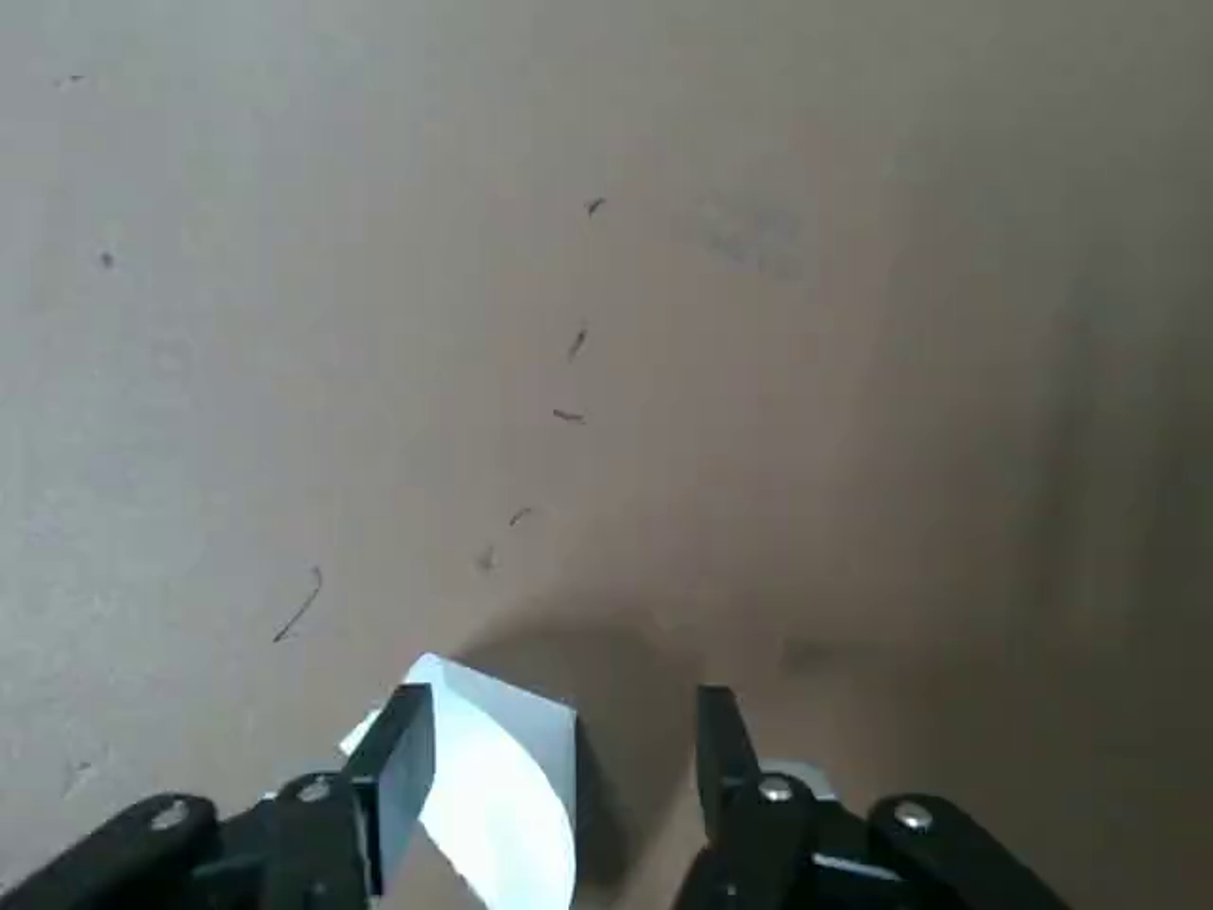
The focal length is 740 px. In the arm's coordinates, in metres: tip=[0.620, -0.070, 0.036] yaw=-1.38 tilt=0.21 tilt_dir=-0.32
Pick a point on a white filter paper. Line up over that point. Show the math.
White filter paper: pixel (499, 778)
Spot straight below the gripper: (563, 681)
Error right in the picture ≈ -0.015 m
Error up in the picture ≈ -0.014 m
Picture right, in the arm's axes = (cos(yaw), sin(yaw)) = (cos(-1.38), sin(-1.38)) = (0.190, -0.982)
Picture up, in the arm's axes = (-sin(yaw), cos(yaw)) = (0.982, 0.190)
Move = error right * picture right + error up * picture up = -0.015 * (0.190, -0.982) + (-0.014) * (0.982, 0.190) = (-0.017, 0.012) m
New position = tip + move = (0.620, -0.070) + (-0.017, 0.012) = (0.603, -0.058) m
Length of the move = sqrt((-0.017)^2 + 0.012^2) = 0.021 m
Lined up already (within 0.02 m)? 0.021 >= 0.02, so no
